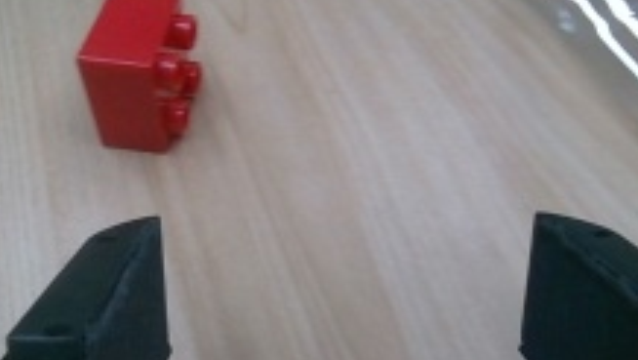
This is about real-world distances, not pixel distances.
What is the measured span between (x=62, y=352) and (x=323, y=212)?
10.8cm

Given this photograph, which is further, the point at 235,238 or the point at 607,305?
the point at 235,238

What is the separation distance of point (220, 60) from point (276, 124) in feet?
0.109

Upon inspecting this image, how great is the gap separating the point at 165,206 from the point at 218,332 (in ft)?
0.130

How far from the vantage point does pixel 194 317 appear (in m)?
0.148

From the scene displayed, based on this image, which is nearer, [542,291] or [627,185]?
[542,291]

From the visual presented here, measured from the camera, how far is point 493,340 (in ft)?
0.487

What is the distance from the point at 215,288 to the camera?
153mm

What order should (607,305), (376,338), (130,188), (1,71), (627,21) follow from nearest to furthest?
(607,305) → (376,338) → (130,188) → (1,71) → (627,21)

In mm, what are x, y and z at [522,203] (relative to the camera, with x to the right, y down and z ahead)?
(55, 7, 174)

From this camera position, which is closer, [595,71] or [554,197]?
[554,197]

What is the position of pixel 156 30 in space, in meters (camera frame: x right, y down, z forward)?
(-0.041, -0.038, 0.163)

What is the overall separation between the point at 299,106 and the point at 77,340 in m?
0.135

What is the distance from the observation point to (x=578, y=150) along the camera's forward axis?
18.8 cm

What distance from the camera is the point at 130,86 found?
15.8cm

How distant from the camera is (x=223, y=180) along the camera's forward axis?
0.173 m

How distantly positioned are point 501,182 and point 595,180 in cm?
2.7

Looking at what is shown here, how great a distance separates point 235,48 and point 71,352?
15.6 cm

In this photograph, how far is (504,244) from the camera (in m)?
0.166

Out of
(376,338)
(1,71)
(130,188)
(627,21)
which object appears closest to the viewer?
(376,338)

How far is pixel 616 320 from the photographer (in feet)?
0.259

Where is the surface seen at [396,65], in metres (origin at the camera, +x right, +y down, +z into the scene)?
(0.024, -0.036, 0.206)

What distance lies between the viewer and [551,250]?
0.309 ft
